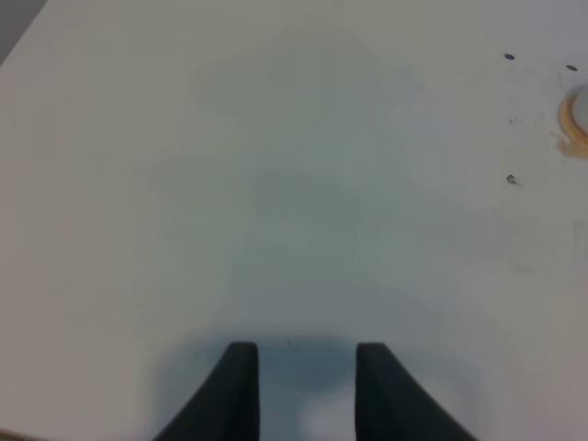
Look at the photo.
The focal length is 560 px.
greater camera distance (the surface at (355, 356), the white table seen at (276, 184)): The white table seen at (276, 184).
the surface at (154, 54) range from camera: 0.467 m.
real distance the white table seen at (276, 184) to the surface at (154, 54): 0.167 m.
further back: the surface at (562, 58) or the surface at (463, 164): The surface at (562, 58).
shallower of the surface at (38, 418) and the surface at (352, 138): The surface at (38, 418).
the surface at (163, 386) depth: 0.319 m.
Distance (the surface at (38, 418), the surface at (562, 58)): 0.484 m.
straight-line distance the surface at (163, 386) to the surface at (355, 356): 0.112 m.
